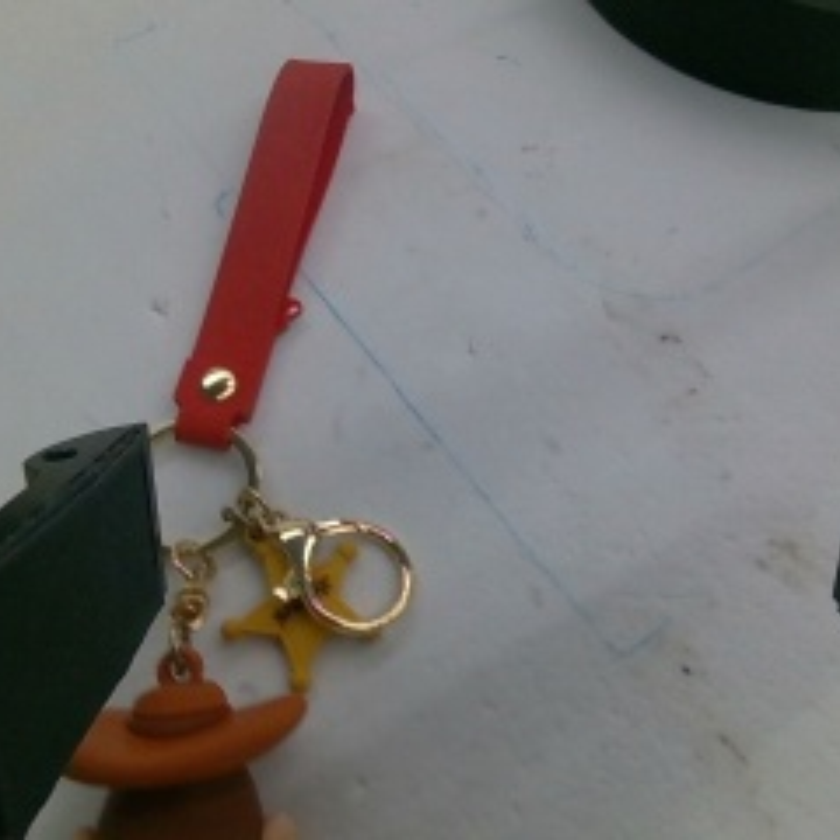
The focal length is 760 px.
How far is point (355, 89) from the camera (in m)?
0.21
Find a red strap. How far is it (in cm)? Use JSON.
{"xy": [260, 246], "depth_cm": 17.8}
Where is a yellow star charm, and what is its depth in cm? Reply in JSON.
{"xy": [292, 614], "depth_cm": 15.0}
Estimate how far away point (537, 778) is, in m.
0.14
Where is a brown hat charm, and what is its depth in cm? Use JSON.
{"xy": [180, 726], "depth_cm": 13.2}
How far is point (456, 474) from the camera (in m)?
0.17
